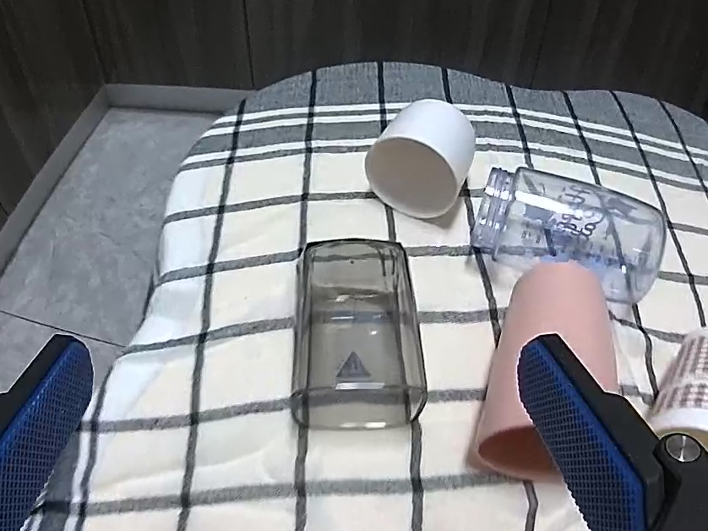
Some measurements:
Toward the checkered paper cup @ (702, 398), the white cup @ (421, 157) must move in the image in this vertical direction: down.
Measured against the white cup @ (421, 157), the checkered paper cup @ (702, 398) falls to the right in the image.
The photo shows the pink cup @ (557, 298), relative to the checkered paper cup @ (702, 398), on the left.
In image terms, the vertical direction the white cup @ (421, 157) must move to reach the pink cup @ (557, 298) is down.
Along the camera's depth axis, the white cup @ (421, 157) relative to the checkered paper cup @ (702, 398) is farther.
